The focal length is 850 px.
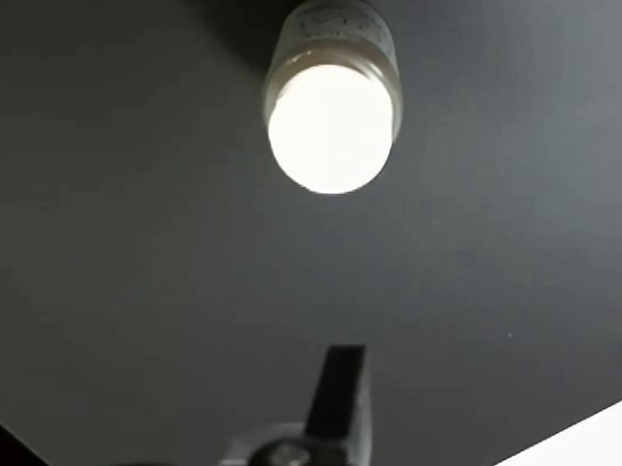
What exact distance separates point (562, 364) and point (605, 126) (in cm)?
14.0

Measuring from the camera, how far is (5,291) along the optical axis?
0.45 metres

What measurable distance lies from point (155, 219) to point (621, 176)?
0.747 feet

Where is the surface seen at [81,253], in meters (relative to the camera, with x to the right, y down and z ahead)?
(-0.110, 0.011, 0.437)

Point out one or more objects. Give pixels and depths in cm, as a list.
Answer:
- bottle (330,109): 28.6 cm

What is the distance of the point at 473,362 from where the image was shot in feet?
1.50

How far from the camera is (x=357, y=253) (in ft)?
1.41

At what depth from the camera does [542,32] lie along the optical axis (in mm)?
375

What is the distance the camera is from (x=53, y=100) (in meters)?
0.40

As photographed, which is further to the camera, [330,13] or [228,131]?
[228,131]

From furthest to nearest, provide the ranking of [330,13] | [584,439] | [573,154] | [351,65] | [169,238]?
[584,439], [169,238], [573,154], [330,13], [351,65]

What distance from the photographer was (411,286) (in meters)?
0.44

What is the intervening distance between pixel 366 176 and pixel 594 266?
19.0 centimetres

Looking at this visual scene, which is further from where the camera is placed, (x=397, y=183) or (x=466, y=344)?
(x=466, y=344)

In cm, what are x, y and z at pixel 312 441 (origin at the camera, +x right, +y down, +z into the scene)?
(0.0, 2.9, 12.0)

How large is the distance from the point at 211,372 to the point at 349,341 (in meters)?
0.08

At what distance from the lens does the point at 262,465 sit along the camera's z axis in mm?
113

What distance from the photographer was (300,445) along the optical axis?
118mm
